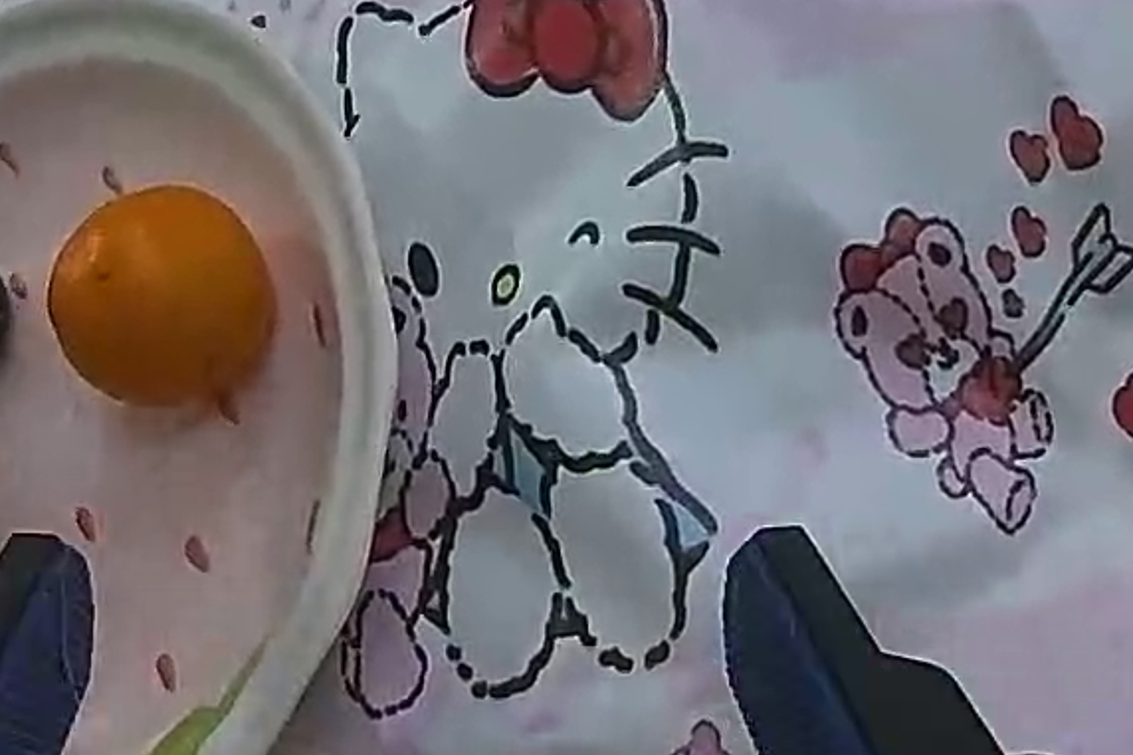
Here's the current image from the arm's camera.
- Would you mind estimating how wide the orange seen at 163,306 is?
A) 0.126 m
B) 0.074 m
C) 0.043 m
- C
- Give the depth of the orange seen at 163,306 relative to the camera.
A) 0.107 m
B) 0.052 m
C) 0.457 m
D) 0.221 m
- D
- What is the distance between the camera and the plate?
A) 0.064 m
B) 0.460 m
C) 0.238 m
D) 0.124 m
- C
